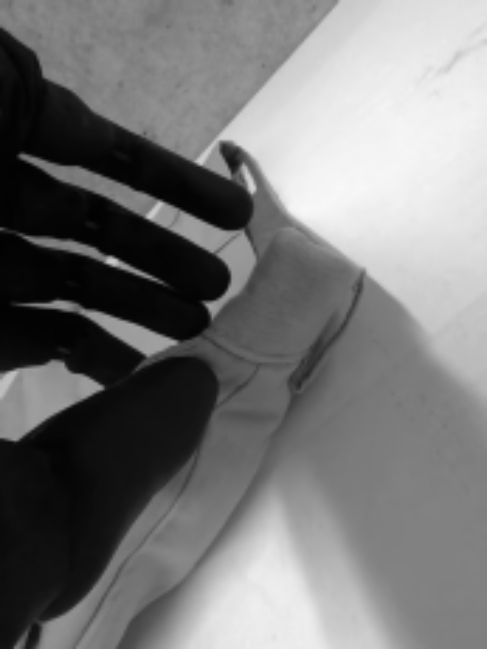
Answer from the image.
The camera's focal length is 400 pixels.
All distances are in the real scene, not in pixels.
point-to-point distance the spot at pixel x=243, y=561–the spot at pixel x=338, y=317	11.3 cm
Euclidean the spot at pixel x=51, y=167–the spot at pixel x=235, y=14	33.0 cm
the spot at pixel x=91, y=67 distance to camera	52.4 cm
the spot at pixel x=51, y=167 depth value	57.5 cm
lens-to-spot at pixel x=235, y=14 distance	52.8 cm
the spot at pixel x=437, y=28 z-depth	28.4 cm
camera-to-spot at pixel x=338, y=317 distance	18.9 cm
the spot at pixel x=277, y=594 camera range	14.3 cm
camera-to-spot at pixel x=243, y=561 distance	15.9 cm
